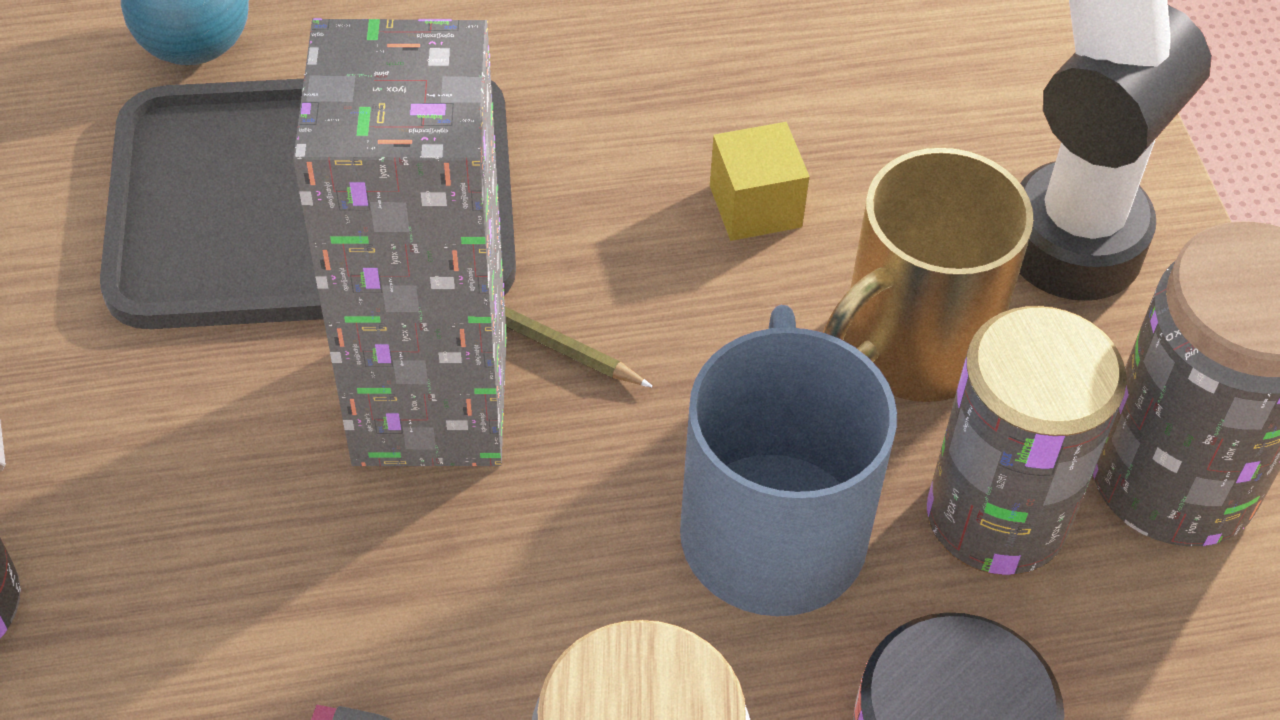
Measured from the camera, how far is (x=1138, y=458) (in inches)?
32.36

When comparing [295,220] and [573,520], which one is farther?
[295,220]

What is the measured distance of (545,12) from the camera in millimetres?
1058

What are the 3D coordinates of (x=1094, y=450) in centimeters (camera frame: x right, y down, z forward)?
(18.9, 3.8, 77.2)

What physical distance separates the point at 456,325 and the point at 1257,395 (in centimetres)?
33.2

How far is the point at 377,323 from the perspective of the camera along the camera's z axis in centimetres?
78.4

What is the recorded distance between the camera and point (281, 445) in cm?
87.9

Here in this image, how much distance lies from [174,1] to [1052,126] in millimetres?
458

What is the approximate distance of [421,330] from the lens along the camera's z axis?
78.8 cm

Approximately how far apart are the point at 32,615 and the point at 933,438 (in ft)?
1.39

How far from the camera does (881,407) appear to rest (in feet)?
2.60

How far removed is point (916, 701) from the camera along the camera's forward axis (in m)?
0.77

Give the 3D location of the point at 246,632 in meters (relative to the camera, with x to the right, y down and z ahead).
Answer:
(-0.174, 0.121, 0.820)

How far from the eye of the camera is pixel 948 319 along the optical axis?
0.85 metres

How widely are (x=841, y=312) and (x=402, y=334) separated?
19.7cm

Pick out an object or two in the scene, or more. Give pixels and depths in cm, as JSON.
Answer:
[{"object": "can", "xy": [1024, 438], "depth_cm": 75.5}, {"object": "cube", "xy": [758, 181], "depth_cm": 93.2}]

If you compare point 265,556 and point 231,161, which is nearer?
point 265,556
